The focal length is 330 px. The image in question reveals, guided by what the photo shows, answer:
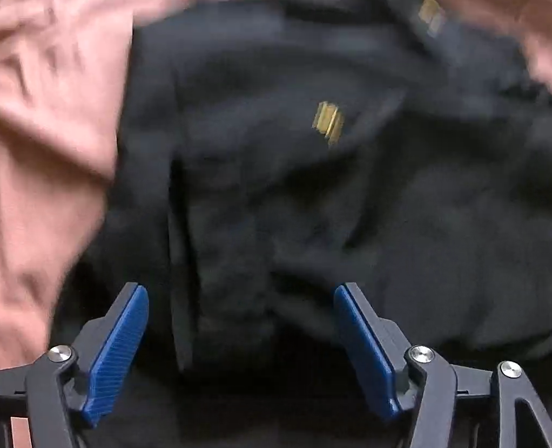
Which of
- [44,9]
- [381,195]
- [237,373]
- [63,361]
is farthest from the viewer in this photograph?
[44,9]

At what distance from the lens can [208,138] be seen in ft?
0.586

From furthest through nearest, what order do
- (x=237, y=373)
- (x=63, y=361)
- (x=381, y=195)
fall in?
(x=381, y=195), (x=237, y=373), (x=63, y=361)

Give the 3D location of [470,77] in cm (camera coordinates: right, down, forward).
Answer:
(18.9, -13.1, 25.3)

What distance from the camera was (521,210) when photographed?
205mm

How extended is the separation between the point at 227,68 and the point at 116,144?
0.288 ft

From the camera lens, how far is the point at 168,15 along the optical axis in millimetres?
221

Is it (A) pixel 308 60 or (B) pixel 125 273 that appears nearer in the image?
(B) pixel 125 273

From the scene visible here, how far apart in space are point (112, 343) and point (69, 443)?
3.6 cm

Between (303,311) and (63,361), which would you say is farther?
(303,311)

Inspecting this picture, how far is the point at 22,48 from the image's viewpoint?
20.2 centimetres

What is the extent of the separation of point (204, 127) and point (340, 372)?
0.497 feet

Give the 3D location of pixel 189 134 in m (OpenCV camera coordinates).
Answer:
(-0.049, -0.050, 0.178)

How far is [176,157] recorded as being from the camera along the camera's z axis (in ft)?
0.541

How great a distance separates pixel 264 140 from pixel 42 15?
274mm

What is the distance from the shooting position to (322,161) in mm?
185

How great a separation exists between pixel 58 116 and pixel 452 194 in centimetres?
27.2

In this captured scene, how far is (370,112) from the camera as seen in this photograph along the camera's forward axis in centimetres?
20.6

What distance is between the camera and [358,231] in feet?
0.573

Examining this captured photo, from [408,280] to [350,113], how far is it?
109mm

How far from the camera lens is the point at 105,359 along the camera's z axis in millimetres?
69

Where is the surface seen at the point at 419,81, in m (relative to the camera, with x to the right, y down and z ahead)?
(0.118, -0.109, 0.229)

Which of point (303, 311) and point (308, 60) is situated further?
point (308, 60)
